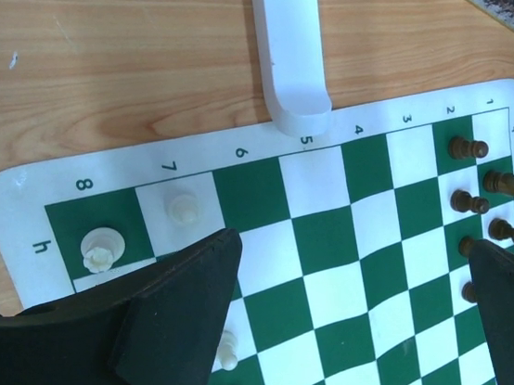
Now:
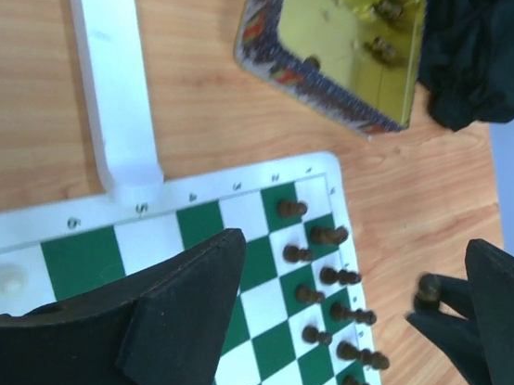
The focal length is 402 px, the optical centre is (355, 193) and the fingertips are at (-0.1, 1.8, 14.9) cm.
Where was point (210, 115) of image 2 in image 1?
[383, 31]
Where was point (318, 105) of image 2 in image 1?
[512, 17]
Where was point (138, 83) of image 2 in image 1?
out of view
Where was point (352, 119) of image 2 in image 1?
out of view
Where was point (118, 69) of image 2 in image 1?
out of view
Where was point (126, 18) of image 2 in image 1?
out of view
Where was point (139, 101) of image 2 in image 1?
[308, 14]
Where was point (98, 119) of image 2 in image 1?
[266, 36]
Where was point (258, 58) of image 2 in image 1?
out of view
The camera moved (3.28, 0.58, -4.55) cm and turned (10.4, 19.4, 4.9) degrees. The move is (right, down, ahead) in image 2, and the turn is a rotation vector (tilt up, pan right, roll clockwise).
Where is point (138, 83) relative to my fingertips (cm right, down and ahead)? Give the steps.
In image 1: out of view, so can't triangulate
Depth ≈ 24.2 cm
Right of the camera ≈ -13.2 cm
Down from the camera ≈ -6.7 cm
From the fingertips = (right, down, depth) − fingertips = (-13.2, -6.7, 24.2) − (-0.1, 1.8, 14.9) = (-13.1, -8.5, 9.3) cm
Between the fingers? no
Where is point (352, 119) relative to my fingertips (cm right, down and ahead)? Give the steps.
In image 1: out of view, so can't triangulate
Depth ≈ 37.9 cm
Right of the camera = (x − centre x) × depth / focal length = (352 − 355) × 37.9 / 402 = -0.3 cm
Down from the camera = (y − centre y) × depth / focal length = (119 − 193) × 37.9 / 402 = -7.0 cm
From the fingertips = (right, down, depth) − fingertips = (-0.3, -7.0, 37.9) − (-0.1, 1.8, 14.9) = (-0.2, -8.8, 23.0) cm
Between the fingers? no
